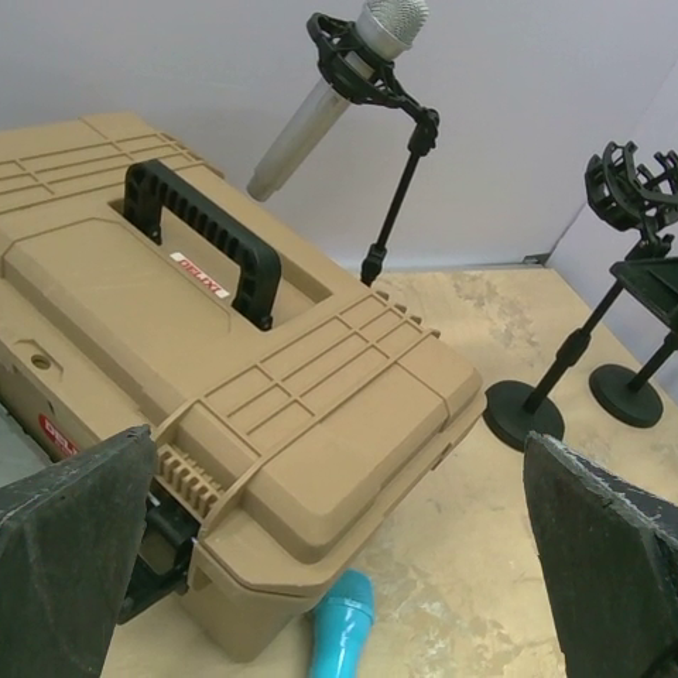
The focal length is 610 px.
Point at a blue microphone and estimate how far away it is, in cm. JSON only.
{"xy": [343, 613], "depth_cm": 46.8}
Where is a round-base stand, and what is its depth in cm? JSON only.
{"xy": [634, 406], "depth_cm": 83.4}
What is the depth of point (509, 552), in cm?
61.0
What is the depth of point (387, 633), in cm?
51.1
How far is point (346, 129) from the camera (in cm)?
72.5
